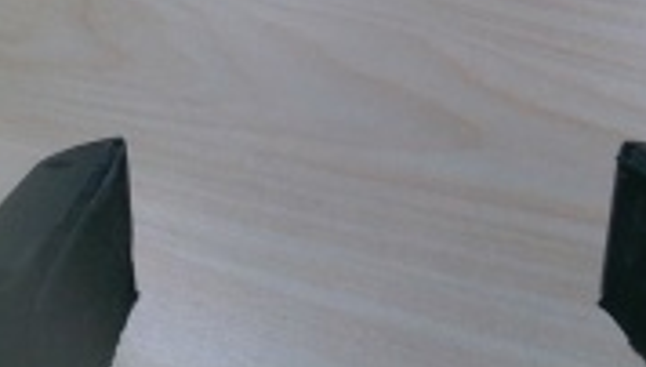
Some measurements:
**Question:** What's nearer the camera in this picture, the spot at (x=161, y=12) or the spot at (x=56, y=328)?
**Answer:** the spot at (x=56, y=328)

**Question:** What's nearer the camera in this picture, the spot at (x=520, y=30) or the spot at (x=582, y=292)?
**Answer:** the spot at (x=582, y=292)

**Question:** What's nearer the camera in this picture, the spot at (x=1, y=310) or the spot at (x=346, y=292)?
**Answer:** the spot at (x=1, y=310)

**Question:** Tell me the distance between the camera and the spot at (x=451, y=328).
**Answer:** approx. 15.6 centimeters

